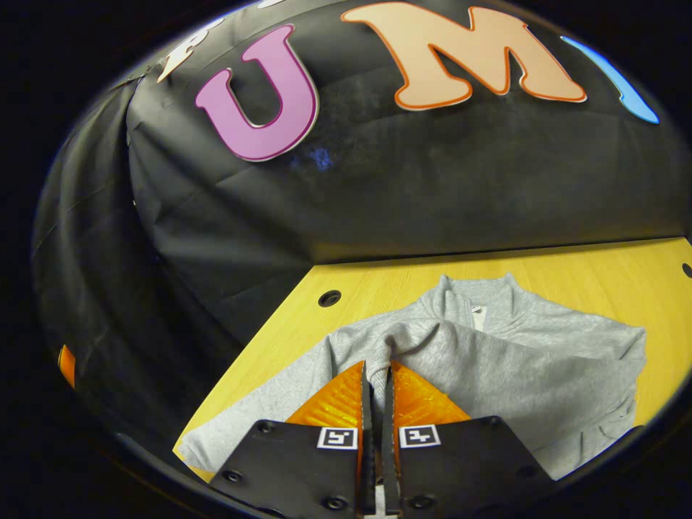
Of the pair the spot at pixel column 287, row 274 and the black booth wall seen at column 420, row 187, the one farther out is the spot at pixel column 287, row 274.
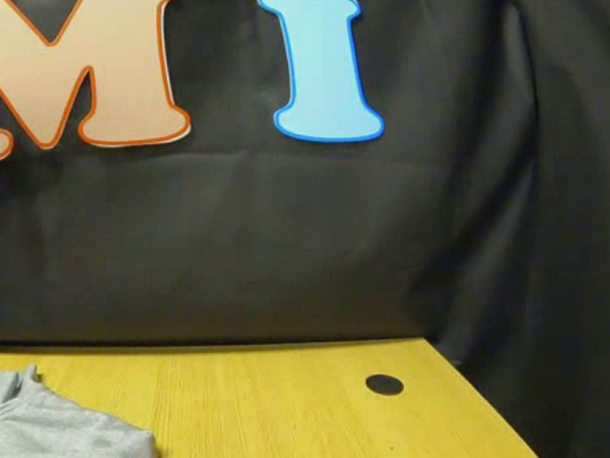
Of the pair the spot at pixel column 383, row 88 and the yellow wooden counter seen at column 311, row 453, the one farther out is the spot at pixel column 383, row 88.
